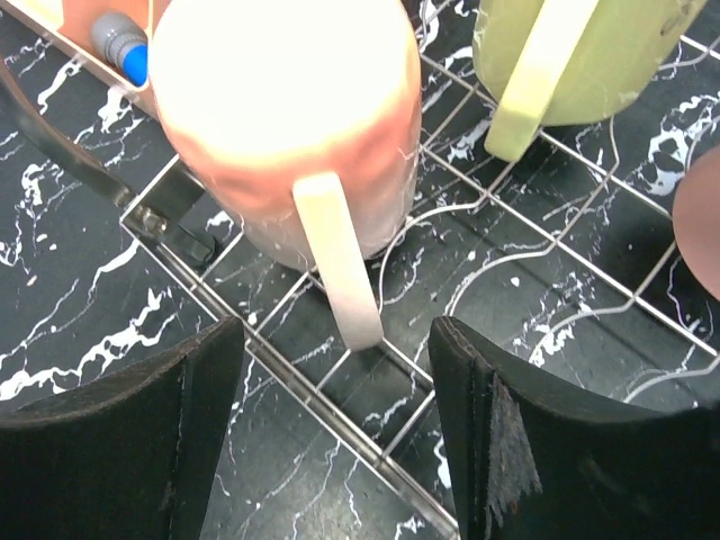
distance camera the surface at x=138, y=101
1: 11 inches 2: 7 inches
1: 11 inches
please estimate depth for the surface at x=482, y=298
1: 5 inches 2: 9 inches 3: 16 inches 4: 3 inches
2: 9 inches
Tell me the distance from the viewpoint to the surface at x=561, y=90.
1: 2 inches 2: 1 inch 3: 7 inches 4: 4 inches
3: 7 inches
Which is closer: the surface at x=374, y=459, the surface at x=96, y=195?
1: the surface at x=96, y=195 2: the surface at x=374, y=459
2: the surface at x=374, y=459
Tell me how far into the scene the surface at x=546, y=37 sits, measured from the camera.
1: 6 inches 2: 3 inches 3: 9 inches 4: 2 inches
1: 6 inches
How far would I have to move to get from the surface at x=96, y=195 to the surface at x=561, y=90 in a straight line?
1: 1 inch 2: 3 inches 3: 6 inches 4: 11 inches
4: 11 inches
